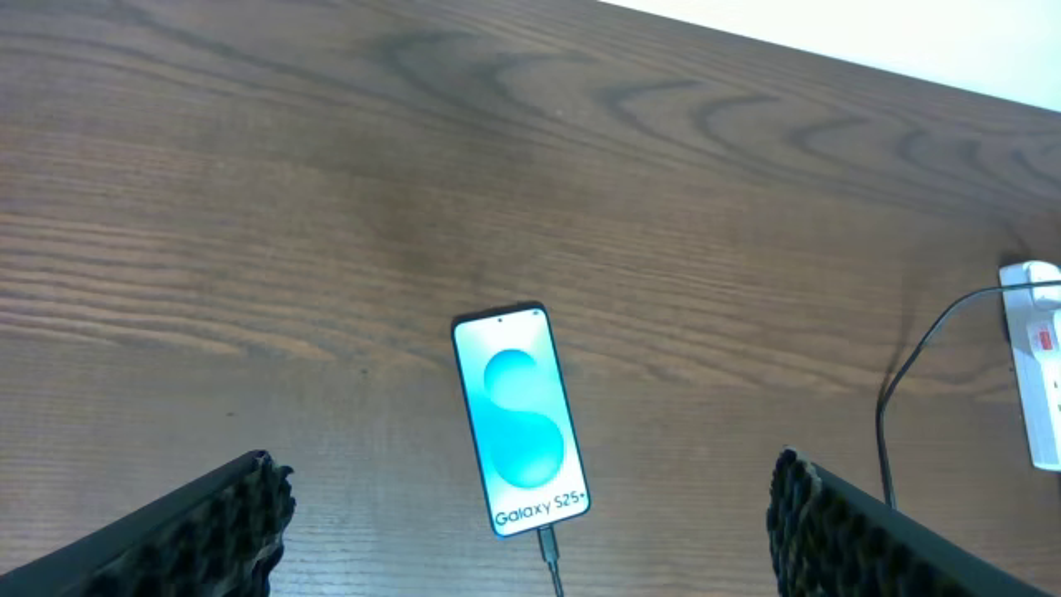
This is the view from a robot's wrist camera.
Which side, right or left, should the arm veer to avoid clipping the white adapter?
left
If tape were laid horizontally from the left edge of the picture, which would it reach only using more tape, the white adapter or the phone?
the white adapter
